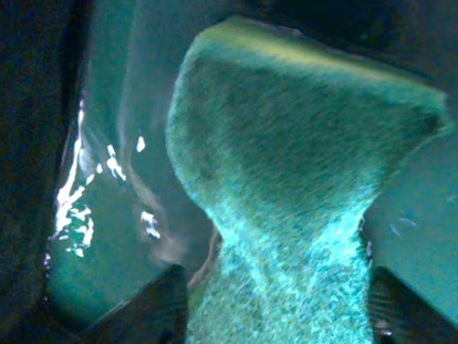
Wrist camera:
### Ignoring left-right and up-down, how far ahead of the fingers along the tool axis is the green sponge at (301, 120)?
5mm

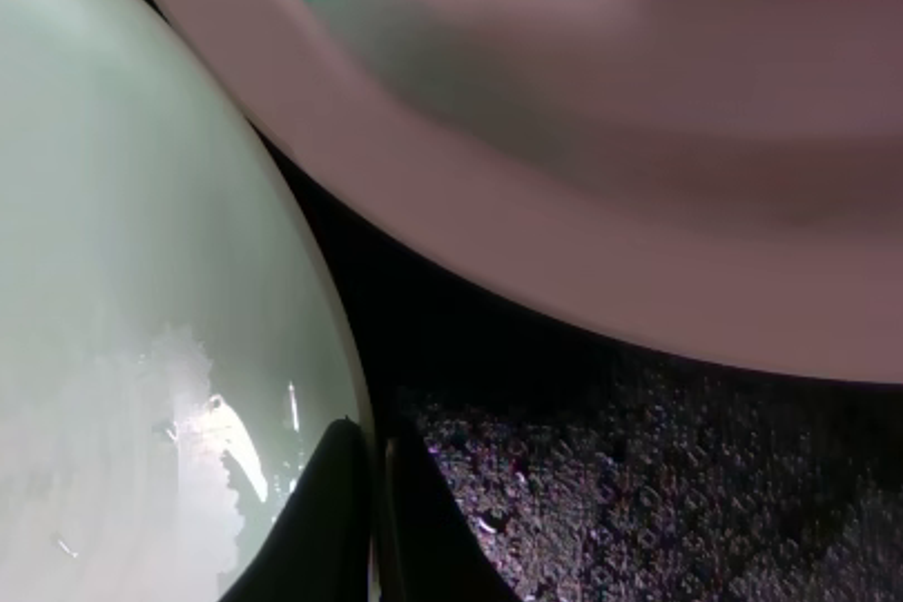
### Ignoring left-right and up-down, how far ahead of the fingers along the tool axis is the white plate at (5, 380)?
30mm

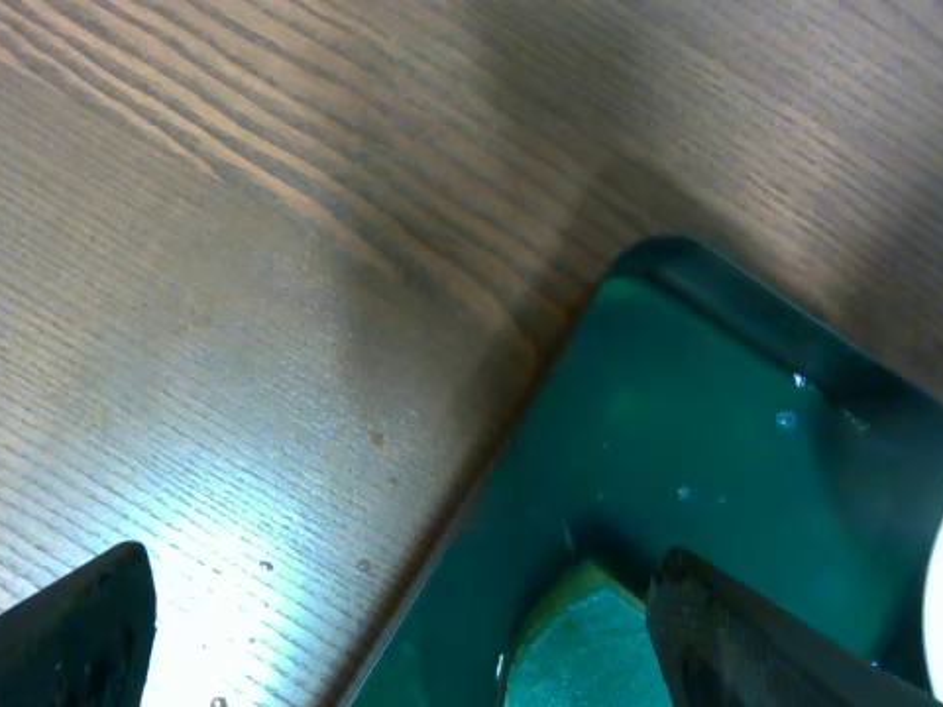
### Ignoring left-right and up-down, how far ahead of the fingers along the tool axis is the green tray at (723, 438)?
141mm

